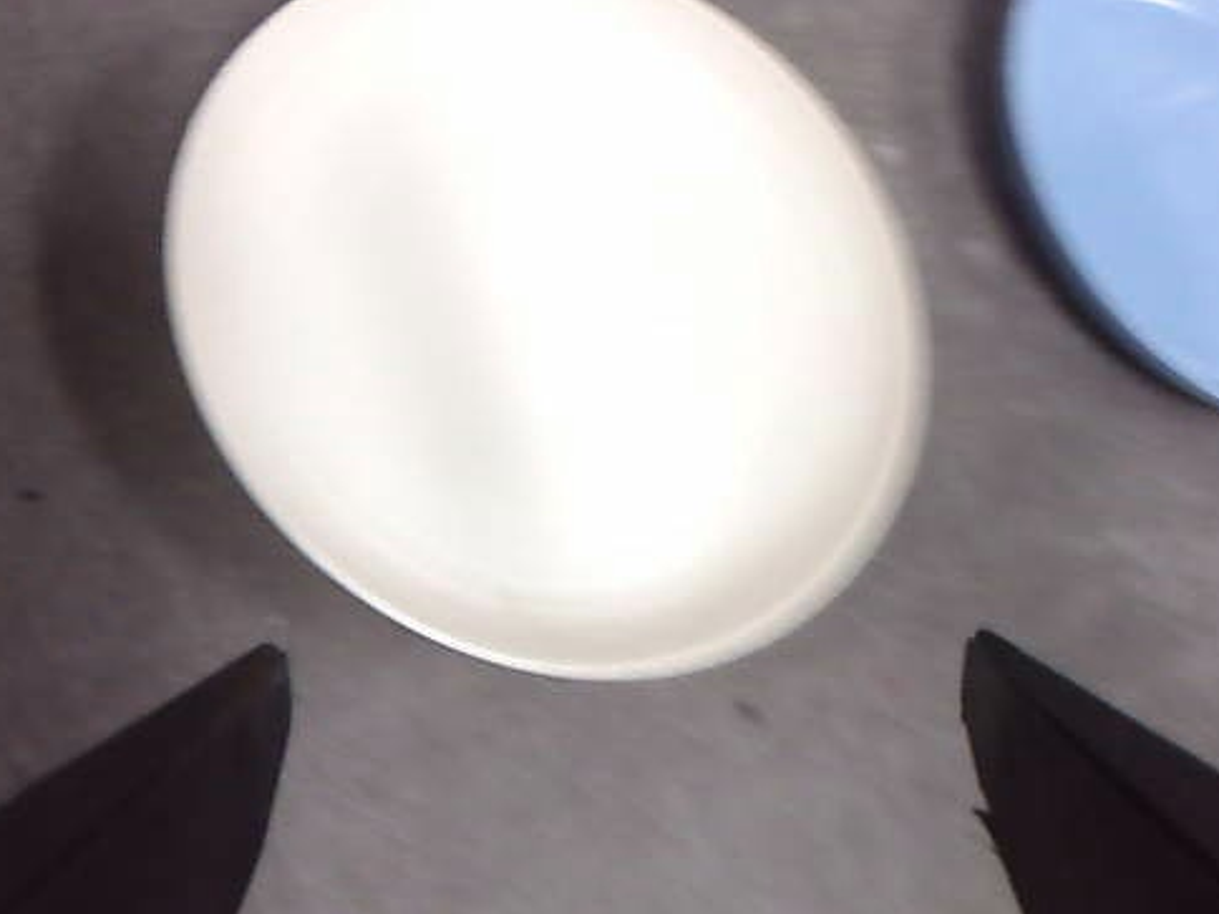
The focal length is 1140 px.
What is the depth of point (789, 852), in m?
0.303
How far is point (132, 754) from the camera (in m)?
0.096
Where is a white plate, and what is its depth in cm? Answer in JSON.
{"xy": [542, 275], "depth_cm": 31.9}
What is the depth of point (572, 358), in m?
0.315
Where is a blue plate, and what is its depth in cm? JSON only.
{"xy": [1212, 142], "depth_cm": 43.3}
